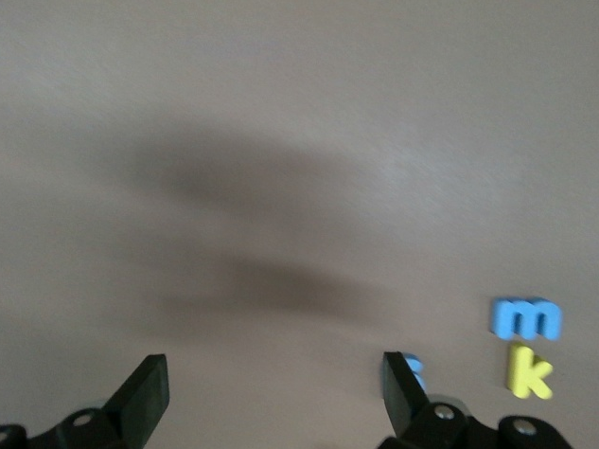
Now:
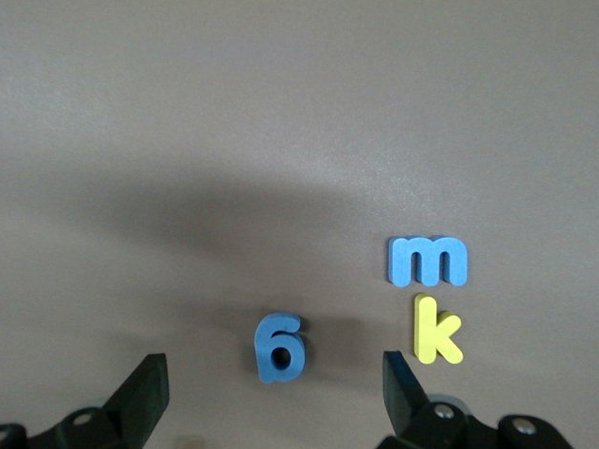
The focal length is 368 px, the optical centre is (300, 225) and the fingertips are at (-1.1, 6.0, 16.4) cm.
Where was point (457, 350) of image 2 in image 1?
[547, 389]
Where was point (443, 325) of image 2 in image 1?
[537, 369]
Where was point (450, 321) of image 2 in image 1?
[543, 366]
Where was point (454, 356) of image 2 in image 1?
[545, 393]
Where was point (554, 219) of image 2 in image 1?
out of view
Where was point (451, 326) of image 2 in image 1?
[544, 370]
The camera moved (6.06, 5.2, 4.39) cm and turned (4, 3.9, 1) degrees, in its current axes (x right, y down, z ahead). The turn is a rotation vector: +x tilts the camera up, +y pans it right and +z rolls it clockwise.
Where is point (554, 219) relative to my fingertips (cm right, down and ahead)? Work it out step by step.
Match in image 1: out of view, so can't triangulate
Estimated depth ≈ 17.9 cm
Right of the camera = (x − centre x) × depth / focal length = (554 − 300) × 17.9 / 368 = 12.4 cm
Down from the camera = (y − centre y) × depth / focal length = (219 − 225) × 17.9 / 368 = -0.3 cm
From the fingertips = (right, down, depth) − fingertips = (12.4, -0.3, 17.9) − (-1.1, 6.0, 16.4) = (13.5, -6.3, 1.5) cm
If I closed now, would that point be between the fingertips? no
